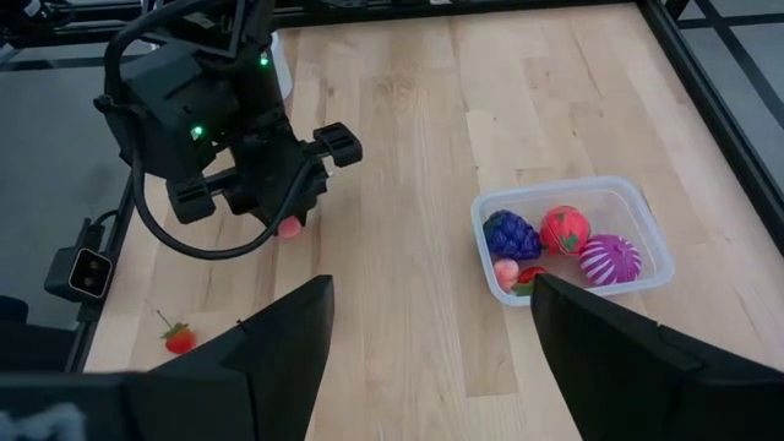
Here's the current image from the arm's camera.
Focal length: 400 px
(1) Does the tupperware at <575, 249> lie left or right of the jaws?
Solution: That's right.
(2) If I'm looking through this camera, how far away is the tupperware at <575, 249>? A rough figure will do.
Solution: It's roughly 380 mm from the lens.
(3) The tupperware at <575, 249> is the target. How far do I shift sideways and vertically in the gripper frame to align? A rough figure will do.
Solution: The gripper should go 164 mm right and 102 mm down.
